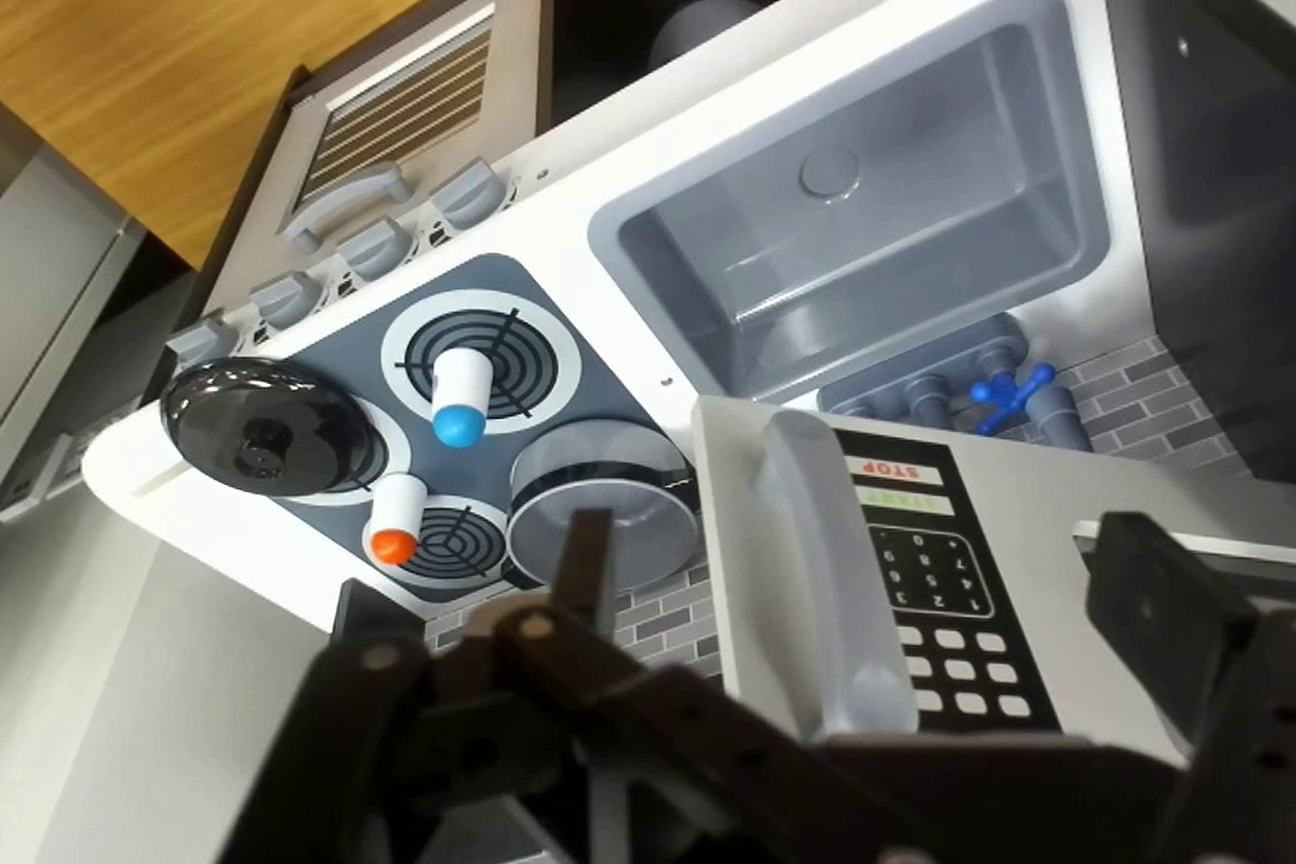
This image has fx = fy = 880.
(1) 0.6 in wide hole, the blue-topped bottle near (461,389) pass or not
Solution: No
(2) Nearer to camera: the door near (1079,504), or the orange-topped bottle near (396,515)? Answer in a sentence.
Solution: Between the orange-topped bottle near (396,515) and the door near (1079,504), the nearer to the camera turns out to be the door.
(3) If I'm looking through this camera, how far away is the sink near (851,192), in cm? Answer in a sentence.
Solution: In camera coordinates, the sink near (851,192) has a depth of 54.6 cm.
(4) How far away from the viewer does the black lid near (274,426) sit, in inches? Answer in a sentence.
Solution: From the lens, the black lid near (274,426) is about 21.2 in away.
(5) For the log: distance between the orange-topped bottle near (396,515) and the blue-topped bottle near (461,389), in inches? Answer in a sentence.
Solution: The 3D distance between the orange-topped bottle near (396,515) and the blue-topped bottle near (461,389) comes to 5.0 in.
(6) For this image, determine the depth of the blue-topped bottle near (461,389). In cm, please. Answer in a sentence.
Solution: The range from the camera to the blue-topped bottle near (461,389) is 50.6 cm.
